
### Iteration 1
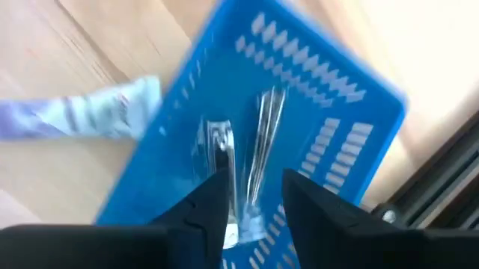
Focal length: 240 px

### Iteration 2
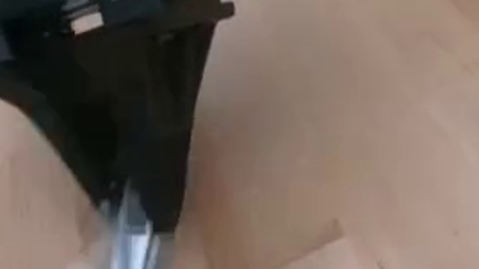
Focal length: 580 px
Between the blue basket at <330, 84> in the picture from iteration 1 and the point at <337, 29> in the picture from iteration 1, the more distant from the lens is the point at <337, 29> in the picture from iteration 1.
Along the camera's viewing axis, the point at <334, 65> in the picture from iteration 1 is 12.8 cm out.
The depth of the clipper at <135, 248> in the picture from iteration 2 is 20.7 cm.
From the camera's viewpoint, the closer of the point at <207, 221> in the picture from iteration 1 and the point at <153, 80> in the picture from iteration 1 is the point at <207, 221> in the picture from iteration 1.
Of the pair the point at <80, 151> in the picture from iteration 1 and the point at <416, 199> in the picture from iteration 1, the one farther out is the point at <416, 199> in the picture from iteration 1.
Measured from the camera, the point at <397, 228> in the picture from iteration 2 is 17.8 cm away.
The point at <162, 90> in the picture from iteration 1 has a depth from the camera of 15.0 cm.
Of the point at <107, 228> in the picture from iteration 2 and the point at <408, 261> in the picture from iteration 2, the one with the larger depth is the point at <107, 228> in the picture from iteration 2.
